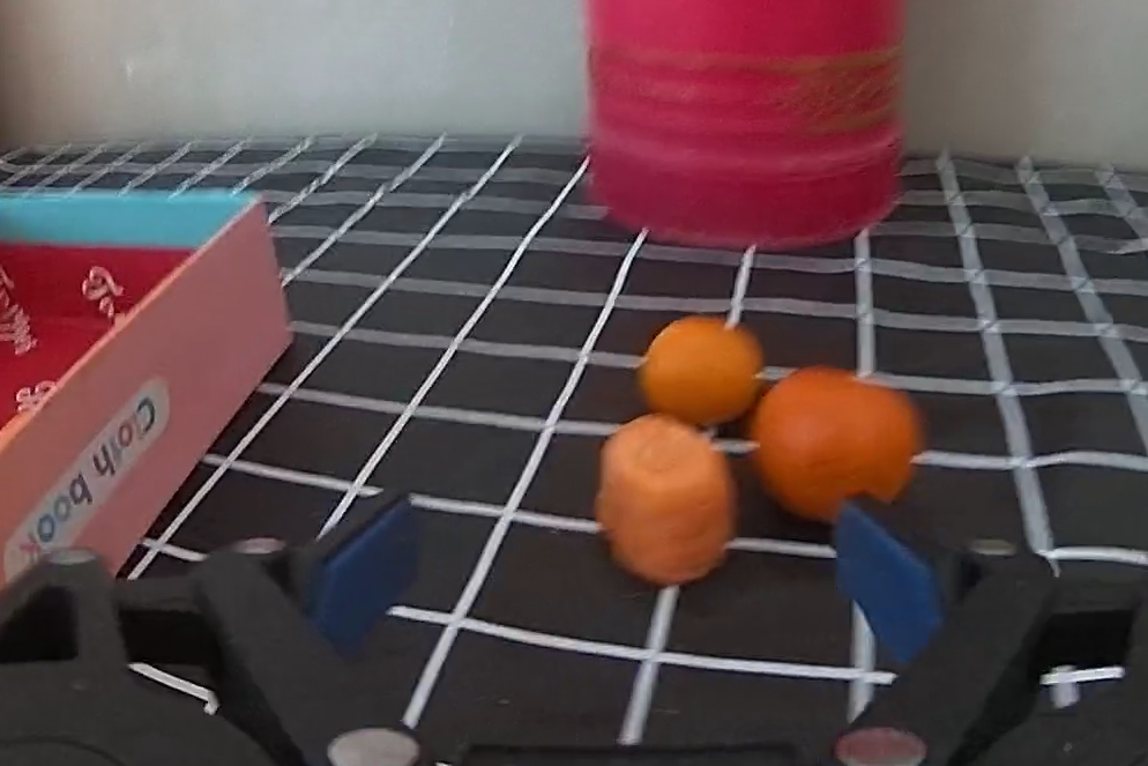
After a horizontal flip of this frame, like a selfie preview, where would the open box @ (188, 373) appear: left or right?
right
Which side should I shove the large orange @ (829, 458) from, left or right, so it slides out of the frame across the more distant side edge?
right
